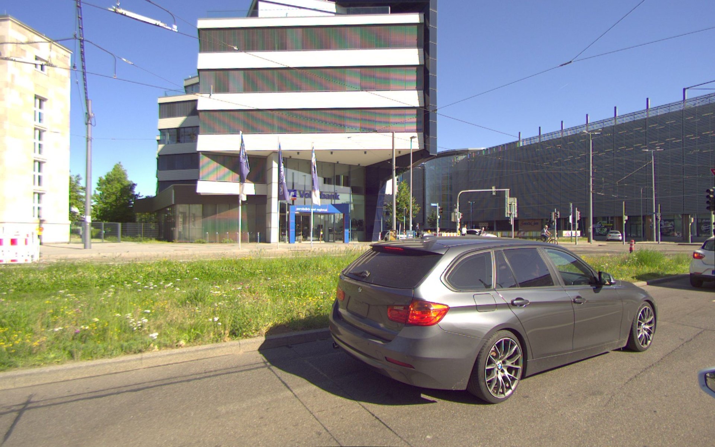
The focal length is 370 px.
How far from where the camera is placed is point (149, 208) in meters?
50.6

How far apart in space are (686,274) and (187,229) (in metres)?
37.4

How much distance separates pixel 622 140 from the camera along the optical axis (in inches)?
2879

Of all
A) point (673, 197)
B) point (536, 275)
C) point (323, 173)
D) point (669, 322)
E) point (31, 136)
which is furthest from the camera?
point (673, 197)

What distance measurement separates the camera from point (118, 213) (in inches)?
2730

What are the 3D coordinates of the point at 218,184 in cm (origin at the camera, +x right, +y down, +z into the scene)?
(-1333, -376, 3446)

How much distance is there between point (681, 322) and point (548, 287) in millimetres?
4155

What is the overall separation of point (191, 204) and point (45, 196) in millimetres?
11233

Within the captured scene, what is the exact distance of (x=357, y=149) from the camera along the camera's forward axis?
3419 centimetres

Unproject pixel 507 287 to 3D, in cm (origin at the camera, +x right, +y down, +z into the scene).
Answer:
(153, 61, 382)

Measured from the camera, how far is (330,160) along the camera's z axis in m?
39.5

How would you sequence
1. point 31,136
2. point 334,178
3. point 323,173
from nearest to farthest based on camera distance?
1. point 31,136
2. point 323,173
3. point 334,178

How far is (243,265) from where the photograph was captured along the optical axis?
34.4 feet

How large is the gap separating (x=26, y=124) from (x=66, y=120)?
360cm

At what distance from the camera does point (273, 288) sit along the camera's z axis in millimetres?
7346

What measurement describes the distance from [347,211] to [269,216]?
26.0ft

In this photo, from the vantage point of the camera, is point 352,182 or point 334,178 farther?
point 334,178

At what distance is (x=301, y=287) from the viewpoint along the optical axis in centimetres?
709

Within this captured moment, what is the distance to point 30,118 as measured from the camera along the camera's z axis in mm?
27358

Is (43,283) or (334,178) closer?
(43,283)

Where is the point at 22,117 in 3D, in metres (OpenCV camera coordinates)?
(-24.62, -7.63, 26.71)

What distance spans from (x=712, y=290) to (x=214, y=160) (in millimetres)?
34862
